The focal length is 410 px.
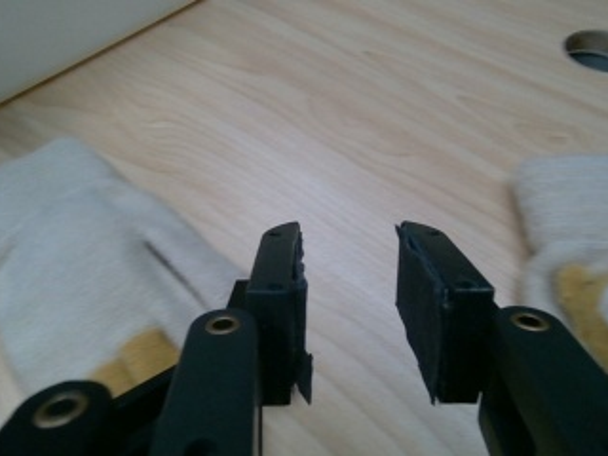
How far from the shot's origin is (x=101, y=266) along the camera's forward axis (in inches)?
7.00

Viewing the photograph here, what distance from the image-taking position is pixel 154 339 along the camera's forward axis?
0.538 ft

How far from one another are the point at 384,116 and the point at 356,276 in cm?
11.0

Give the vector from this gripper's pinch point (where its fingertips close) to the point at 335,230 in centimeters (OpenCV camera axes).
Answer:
(0.4, -0.5, 9.3)

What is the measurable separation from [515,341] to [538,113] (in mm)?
224

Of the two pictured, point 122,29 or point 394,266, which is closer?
point 394,266

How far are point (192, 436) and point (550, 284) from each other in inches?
6.56

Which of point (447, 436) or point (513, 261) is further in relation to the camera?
point (513, 261)

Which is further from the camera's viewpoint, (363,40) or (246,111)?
(363,40)

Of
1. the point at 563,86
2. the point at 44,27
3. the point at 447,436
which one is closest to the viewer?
the point at 447,436

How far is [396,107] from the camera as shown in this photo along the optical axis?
0.25 m

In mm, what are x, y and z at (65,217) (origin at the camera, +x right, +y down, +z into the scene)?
(-111, -5, 195)

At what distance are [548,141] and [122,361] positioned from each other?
239 millimetres

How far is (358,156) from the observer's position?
9.12 inches

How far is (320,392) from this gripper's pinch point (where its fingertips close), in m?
0.08

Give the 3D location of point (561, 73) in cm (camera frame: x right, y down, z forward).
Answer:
(16.5, -9.9, 25.8)

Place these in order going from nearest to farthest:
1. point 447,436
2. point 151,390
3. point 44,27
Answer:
point 151,390, point 447,436, point 44,27

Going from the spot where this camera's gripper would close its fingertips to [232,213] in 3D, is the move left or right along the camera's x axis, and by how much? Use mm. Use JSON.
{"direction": "left", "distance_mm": 49}

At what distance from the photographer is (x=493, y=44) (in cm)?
28.0

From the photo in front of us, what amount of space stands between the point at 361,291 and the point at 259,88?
0.525ft

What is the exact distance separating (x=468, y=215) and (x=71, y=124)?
0.25m

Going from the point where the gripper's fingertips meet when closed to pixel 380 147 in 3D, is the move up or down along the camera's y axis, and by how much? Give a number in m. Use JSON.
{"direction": "up", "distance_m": 0.052}

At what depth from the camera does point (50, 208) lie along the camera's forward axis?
7.89 inches

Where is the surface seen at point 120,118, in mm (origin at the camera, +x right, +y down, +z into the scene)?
(-117, -70, 267)

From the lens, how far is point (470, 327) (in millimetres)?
71

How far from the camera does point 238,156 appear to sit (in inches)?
9.40

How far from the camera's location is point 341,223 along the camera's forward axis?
20.7cm
